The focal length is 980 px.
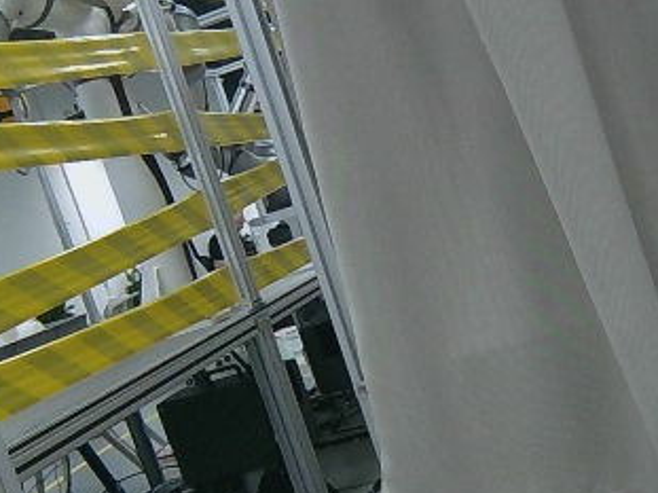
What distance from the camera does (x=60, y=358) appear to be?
168.4cm

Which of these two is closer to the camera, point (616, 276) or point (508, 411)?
point (616, 276)

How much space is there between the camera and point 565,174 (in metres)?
0.905

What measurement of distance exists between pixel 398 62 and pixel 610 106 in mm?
226

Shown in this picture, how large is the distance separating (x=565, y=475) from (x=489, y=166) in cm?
34.1

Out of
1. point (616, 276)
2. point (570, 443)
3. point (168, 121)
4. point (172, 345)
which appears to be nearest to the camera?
point (616, 276)

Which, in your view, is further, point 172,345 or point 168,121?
point 168,121

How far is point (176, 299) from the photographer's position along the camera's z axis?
6.809ft

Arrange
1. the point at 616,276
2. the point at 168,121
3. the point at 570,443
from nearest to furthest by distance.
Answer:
the point at 616,276 → the point at 570,443 → the point at 168,121

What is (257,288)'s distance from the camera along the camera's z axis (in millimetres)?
2309

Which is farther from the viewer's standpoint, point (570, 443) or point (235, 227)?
point (235, 227)

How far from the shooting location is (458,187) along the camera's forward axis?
1037 millimetres

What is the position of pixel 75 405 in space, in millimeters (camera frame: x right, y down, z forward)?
(-406, 258, 1641)

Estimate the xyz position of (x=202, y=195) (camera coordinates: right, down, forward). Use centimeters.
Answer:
(-28.2, -11.2, 228.1)

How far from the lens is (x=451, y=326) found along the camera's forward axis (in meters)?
1.042

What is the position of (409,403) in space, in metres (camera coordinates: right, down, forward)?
(0.085, 0.167, 1.037)

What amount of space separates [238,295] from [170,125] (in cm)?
40.4

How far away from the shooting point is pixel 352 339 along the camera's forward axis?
1086 millimetres

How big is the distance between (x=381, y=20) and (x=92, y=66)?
113.4cm

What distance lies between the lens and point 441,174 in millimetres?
1040

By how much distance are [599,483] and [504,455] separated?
0.347 feet

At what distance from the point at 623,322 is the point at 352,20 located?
0.418m

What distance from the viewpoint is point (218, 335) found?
81.62 inches
